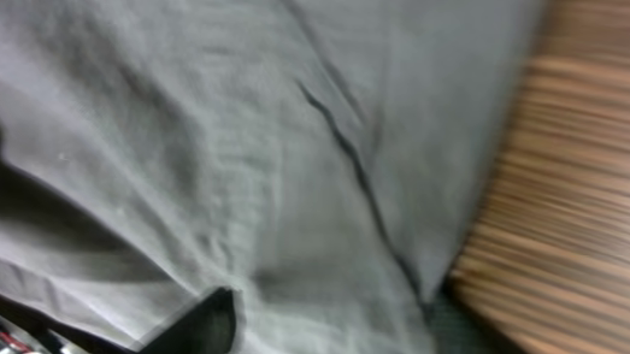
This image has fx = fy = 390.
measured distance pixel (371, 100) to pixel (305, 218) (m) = 0.04
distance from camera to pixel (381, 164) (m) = 0.08
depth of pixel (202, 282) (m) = 0.14
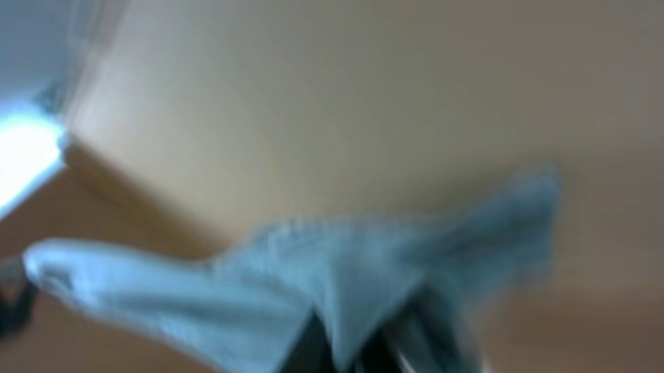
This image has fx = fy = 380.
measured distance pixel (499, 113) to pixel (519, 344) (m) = 0.39
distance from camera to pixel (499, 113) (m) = 0.42
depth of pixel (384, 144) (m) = 0.53
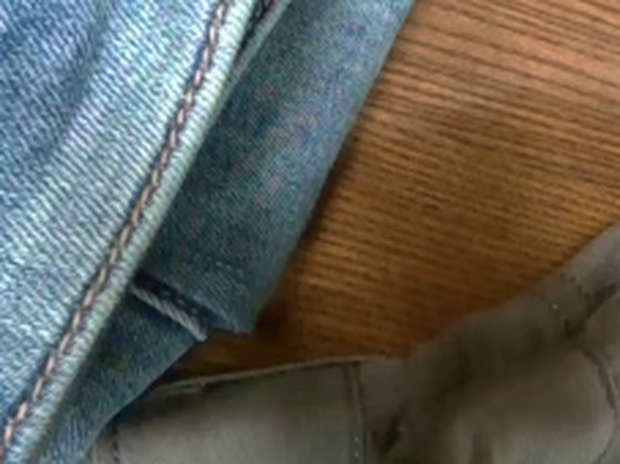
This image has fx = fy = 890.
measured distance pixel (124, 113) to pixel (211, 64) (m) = 0.01
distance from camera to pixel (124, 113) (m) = 0.09
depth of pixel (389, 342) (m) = 0.17
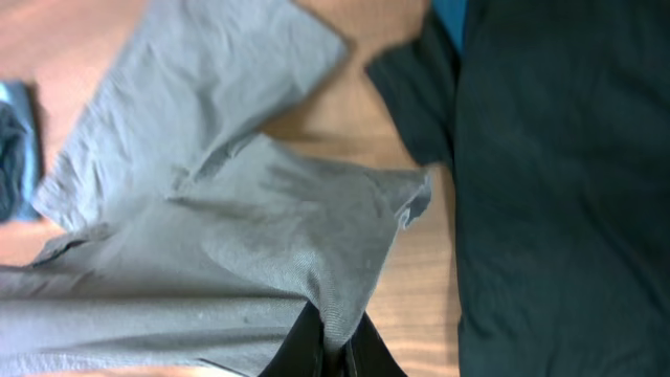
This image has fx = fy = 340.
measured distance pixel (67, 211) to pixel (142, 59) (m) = 0.28
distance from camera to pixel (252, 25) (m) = 0.44
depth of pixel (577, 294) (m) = 0.36
